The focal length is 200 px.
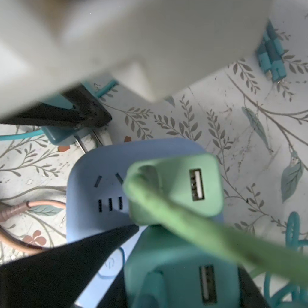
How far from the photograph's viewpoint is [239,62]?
170 mm

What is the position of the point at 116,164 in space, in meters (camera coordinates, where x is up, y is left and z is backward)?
(-0.006, 0.023, -0.134)

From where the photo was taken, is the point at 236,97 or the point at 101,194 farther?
the point at 236,97

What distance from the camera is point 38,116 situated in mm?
126

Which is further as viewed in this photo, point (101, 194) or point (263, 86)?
point (263, 86)

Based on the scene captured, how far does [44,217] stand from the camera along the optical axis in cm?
16.7

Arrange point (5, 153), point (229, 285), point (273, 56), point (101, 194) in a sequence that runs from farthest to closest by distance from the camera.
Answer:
1. point (5, 153)
2. point (273, 56)
3. point (101, 194)
4. point (229, 285)

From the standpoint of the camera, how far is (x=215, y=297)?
66mm

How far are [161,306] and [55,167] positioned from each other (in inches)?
5.47

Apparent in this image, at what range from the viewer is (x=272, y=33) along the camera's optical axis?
0.524ft

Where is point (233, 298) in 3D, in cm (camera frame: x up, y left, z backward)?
(-4.6, -2.7, -6.5)

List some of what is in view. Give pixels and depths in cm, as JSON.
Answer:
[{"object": "blue socket block", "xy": [86, 184], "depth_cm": 13.4}]

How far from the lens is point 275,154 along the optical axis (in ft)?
0.505

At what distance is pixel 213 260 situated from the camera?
68 mm

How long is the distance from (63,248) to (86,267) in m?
0.011

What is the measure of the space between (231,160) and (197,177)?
0.288 ft

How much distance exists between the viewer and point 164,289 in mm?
67

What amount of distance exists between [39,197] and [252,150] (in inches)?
6.75
